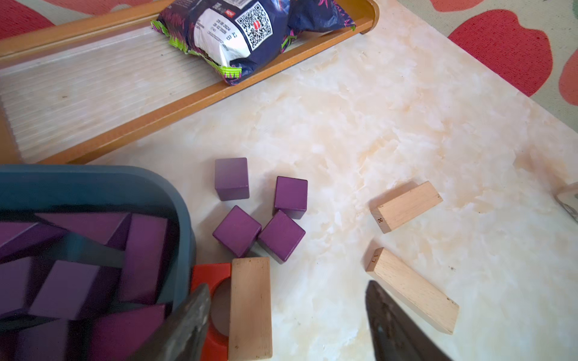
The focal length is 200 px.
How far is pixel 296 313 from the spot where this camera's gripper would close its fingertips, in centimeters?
9.6

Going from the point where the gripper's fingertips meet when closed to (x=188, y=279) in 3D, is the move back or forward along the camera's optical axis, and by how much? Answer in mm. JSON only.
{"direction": "forward", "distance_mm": 20}

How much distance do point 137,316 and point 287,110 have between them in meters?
0.23

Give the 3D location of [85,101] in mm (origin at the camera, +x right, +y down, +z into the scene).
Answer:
(-225, -78, 227)

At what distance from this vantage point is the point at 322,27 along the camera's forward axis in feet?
0.85

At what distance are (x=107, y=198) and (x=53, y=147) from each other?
0.12 meters

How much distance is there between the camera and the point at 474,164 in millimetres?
263

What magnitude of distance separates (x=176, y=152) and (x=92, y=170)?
0.09m

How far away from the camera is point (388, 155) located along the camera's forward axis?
0.827 ft

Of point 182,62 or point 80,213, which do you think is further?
point 182,62

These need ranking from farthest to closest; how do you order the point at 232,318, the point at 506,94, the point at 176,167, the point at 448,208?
1. the point at 506,94
2. the point at 448,208
3. the point at 176,167
4. the point at 232,318

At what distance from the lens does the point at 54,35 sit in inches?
9.43

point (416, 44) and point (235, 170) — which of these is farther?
point (416, 44)

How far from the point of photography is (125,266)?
156mm

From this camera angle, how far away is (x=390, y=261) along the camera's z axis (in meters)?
0.18

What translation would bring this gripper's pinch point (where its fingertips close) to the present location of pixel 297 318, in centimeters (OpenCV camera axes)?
(1.0, 6.1, 7.4)

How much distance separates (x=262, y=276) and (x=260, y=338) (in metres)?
0.04

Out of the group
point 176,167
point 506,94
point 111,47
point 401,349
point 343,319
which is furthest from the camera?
point 506,94

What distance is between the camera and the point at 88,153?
0.593 ft

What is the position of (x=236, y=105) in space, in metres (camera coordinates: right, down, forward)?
(-0.061, -0.083, 0.253)

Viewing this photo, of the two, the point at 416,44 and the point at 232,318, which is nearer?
the point at 232,318

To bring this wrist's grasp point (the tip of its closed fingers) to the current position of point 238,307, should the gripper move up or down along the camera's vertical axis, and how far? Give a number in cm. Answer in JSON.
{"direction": "down", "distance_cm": 3.6}

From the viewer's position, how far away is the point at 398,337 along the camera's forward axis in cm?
6.8

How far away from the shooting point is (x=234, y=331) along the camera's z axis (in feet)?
0.45

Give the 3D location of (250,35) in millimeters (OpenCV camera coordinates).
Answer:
(-35, -131, 201)

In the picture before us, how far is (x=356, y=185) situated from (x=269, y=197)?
98mm

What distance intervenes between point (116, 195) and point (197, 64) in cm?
19.6
